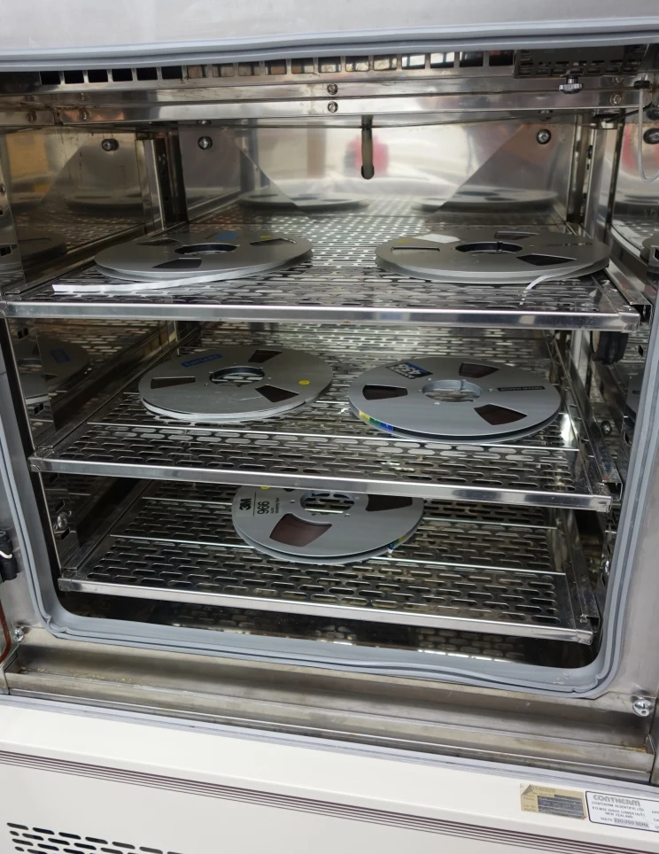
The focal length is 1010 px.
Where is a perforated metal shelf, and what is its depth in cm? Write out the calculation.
Pixel: (341, 435)
Edges: (40, 448), (585, 430)
Size in pixels = √((585 - 40)² + (448 - 430)²) = 545 px
True size ≈ 63.0 cm
Distance = focal length · true size / size in pixels = 1010 · 63.0 / 545 = 116.8 cm
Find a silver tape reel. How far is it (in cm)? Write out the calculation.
Pixel: (492, 256)
Edges: (376, 256), (608, 254)
Size in pixels = √((608 - 376)² + (256 - 254)²) = 232 px
True size ≈ 27.0 cm
Distance = focal length · true size / size in pixels = 1010 · 27.0 / 232 = 117.5 cm
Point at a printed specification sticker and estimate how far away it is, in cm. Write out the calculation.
Pixel: (553, 801)
Edges: (521, 795), (585, 807)
Size in pixels = √((585 - 521)² + (807 - 795)²) = 65 px
True size ≈ 6.5 cm
Distance = focal length · true size / size in pixels = 1010 · 6.5 / 65 = 101.0 cm
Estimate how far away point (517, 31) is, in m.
0.828
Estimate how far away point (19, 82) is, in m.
1.050
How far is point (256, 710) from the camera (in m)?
1.126
